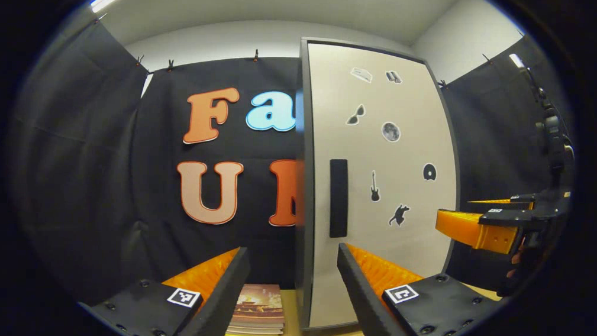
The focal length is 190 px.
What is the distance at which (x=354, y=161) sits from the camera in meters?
0.338

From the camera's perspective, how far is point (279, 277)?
2.385 ft

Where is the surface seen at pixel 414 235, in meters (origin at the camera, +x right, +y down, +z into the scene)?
(0.252, 0.168, 0.331)

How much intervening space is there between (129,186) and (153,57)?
1241mm

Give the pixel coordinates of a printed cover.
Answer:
(257,309)

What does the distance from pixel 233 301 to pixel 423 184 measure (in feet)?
1.329

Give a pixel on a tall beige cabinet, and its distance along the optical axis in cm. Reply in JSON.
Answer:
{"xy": [386, 184], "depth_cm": 33.7}

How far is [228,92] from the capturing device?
83.6 centimetres

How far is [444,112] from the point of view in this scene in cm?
37.1

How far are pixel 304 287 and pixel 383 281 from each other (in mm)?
303

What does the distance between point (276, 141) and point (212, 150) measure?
11.38 inches

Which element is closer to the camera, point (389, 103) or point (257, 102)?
point (389, 103)

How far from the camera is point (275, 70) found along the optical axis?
90.7 cm

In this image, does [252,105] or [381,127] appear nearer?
[381,127]

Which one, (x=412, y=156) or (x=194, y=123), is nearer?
(x=412, y=156)

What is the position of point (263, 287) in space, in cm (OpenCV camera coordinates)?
(-12.4, 51.2, 56.8)

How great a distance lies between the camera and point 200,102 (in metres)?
0.802

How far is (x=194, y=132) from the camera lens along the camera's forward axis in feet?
2.526

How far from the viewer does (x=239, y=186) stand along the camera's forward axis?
2.488 ft
